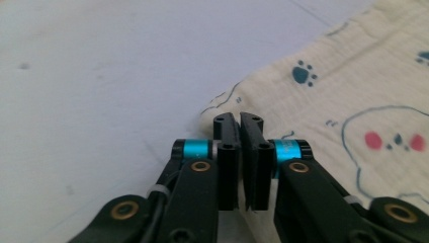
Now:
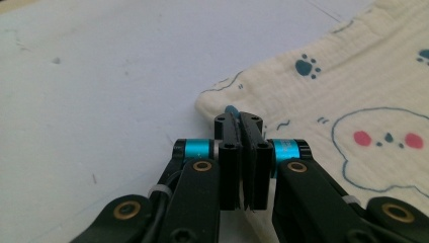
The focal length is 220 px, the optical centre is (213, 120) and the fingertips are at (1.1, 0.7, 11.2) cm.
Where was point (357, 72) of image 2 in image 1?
[354, 76]
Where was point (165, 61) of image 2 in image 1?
[142, 63]
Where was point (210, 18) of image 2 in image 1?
[192, 20]
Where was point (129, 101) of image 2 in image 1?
[104, 106]
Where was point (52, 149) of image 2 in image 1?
[23, 160]
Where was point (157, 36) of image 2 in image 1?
[132, 38]
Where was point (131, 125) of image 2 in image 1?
[107, 131]
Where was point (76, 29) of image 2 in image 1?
[43, 32]
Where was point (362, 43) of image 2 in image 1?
[357, 46]
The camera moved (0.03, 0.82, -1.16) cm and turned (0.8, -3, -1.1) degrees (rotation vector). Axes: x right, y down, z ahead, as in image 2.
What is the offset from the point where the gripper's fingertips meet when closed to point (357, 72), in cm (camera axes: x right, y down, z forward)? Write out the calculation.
In image 1: (354, 76)
Lens distortion: small
Corrected for the turn = (354, 76) rotated by (-0.8, 3, 1.1) degrees = (371, 81)
Parallax in x = 371 − 357 = 14 px
Pixels from centre = 371 − 213 = 158 px
Depth = (focal length × move right − pixels from centre × move ahead) / parallax = (220 × 0.03 − 158 × (-1.16)) / 14 = (6.6 − (-183.28)) / 14 = 189.88 / 14 = 13.6 cm
Right of the camera = (x − centre x) × depth / focal length = (357 − 213) × 13.6 / 220 = 8.9 cm
Down from the camera = (y − centre y) × depth / focal length = (72 − 120) × 13.6 / 220 = -3.0 cm
From the fingertips = (right, down, depth) − fingertips = (8.9, -3.0, 13.6) − (1.1, 0.7, 11.2) = (7.8, -3.7, 2.4) cm
If I closed now, would that point be between the fingertips? no
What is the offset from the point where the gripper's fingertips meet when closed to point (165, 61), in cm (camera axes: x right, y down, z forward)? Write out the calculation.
In image 1: (142, 63)
Lens distortion: small
Corrected for the turn = (142, 63) rotated by (-0.8, 3, 1.1) degrees = (156, 66)
Parallax in x = 156 − 165 = -9 px, too small to triangulate
Depth ≈ 14.9 cm
Right of the camera = (x − centre x) × depth / focal length = (165 − 213) × 14.9 / 220 = -3.3 cm
Down from the camera = (y − centre y) × depth / focal length = (61 − 120) × 14.9 / 220 = -4.0 cm
From the fingertips = (right, down, depth) − fingertips = (-3.3, -4.0, 14.9) − (1.1, 0.7, 11.2) = (-4.4, -4.7, 3.7) cm
If I closed now, would that point be between the fingertips? no
